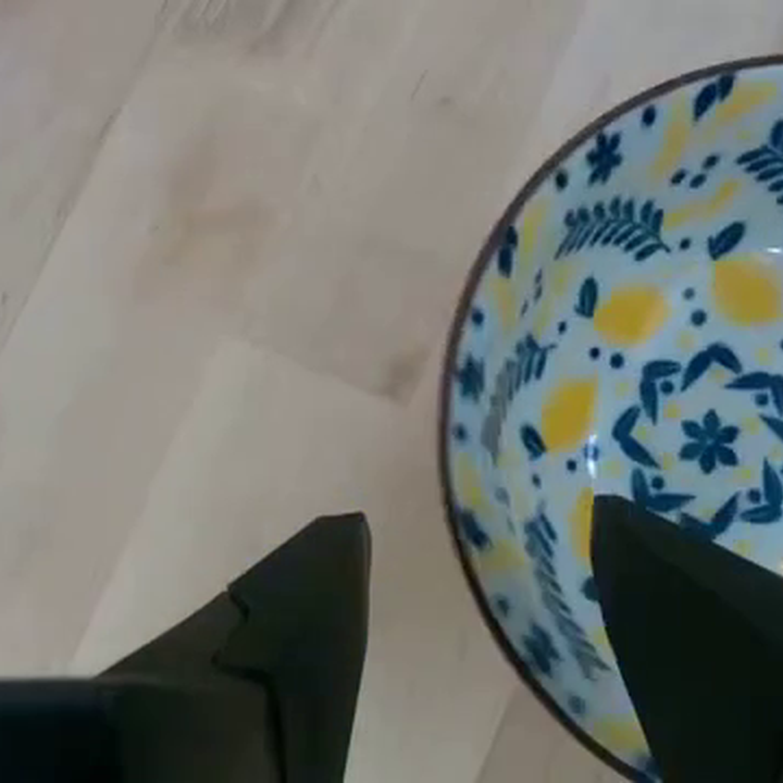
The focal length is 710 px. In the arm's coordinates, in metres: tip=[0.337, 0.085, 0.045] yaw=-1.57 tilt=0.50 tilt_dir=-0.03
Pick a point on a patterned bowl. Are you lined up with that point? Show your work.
Patterned bowl: at (777, 327)
Spot straight below the gripper: (447, 516)
Offset right in the image ≈ 0.066 m
Offset up in the image ≈ 0.038 m
Image right, in the arm's axes = (cos(yaw), sin(yaw)) = (cos(-1.57), sin(-1.57)) = (0.001, -1.000)
Image up, in the arm's axes = (-sin(yaw), cos(yaw)) = (1.000, 0.001)
Move = offset right × image right + offset up × image up = 0.066 × (0.001, -1.000) + 0.038 × (1.000, 0.001) = (0.038, -0.066) m
Goal = tip + move = (0.337, 0.085) + (0.038, -0.066) = (0.375, 0.019) m
Length of the move = √(0.038² + (-0.066)²) = 0.076 m
Lined up (within 0.02 m)? 0.076 ≥ 0.02, so no
